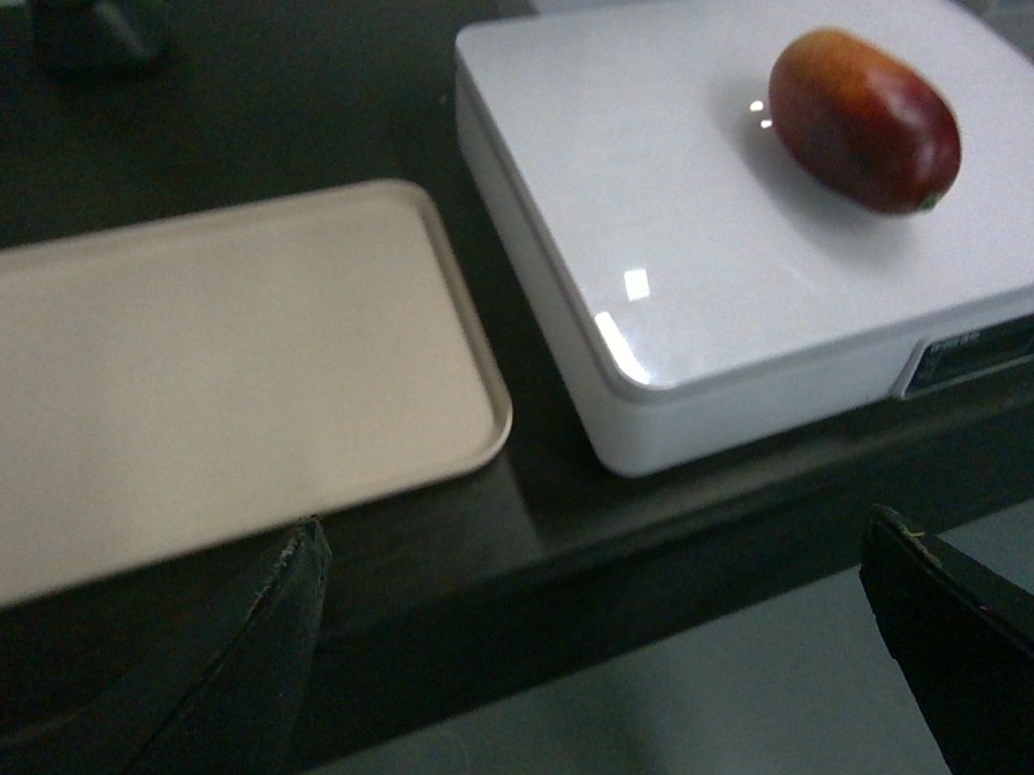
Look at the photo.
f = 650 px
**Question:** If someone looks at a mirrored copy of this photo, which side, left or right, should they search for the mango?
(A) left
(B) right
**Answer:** (A) left

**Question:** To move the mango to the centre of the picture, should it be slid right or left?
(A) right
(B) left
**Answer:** (B) left

